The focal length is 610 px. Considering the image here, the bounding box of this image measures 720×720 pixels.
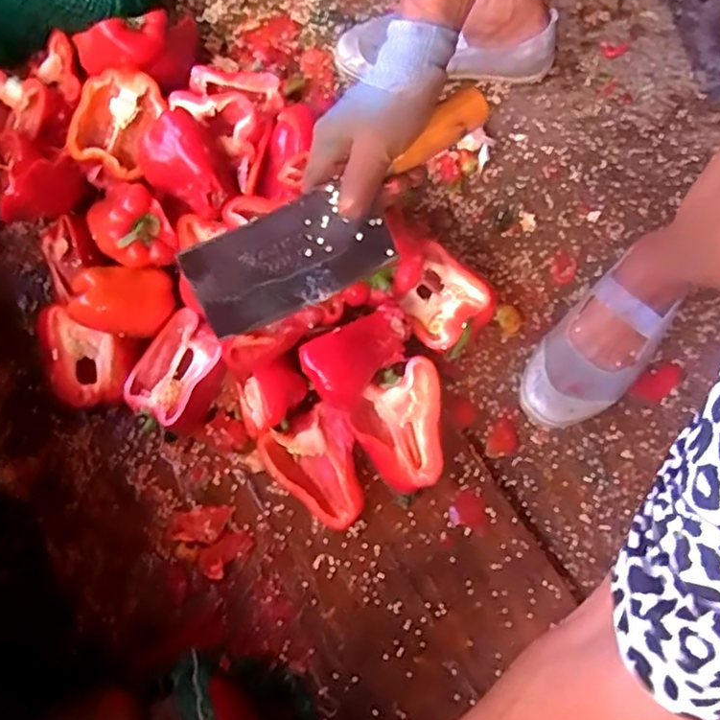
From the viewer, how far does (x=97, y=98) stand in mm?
599

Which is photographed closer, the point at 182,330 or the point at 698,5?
the point at 182,330

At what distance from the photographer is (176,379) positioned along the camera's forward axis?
56.9cm

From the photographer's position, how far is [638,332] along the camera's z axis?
57.6cm

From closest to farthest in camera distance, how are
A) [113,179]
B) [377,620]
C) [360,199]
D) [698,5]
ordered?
[360,199] < [377,620] < [113,179] < [698,5]

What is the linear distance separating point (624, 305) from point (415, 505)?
267 mm

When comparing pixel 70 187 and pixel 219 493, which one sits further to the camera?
pixel 70 187

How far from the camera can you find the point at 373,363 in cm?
54.6

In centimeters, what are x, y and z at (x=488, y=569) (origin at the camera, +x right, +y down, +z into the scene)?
(11.8, 19.1, 55.7)

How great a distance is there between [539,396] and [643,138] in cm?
33.8

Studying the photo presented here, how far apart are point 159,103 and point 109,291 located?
20.1cm

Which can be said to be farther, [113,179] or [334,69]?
[334,69]

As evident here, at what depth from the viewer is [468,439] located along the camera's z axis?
1.976ft

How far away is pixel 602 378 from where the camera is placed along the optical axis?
57.8 cm

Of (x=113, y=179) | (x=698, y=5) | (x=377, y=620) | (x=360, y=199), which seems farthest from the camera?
(x=698, y=5)

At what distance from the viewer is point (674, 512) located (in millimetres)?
240

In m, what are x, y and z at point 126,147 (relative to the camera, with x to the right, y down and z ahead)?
(-0.236, -0.214, 0.620)

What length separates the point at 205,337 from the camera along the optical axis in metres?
0.570

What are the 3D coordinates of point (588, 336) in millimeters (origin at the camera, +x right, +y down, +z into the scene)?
(216, -23, 578)

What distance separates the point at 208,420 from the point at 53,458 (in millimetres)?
159

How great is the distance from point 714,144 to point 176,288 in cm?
60.9

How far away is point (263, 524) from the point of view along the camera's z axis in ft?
1.886

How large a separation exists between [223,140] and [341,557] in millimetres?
415
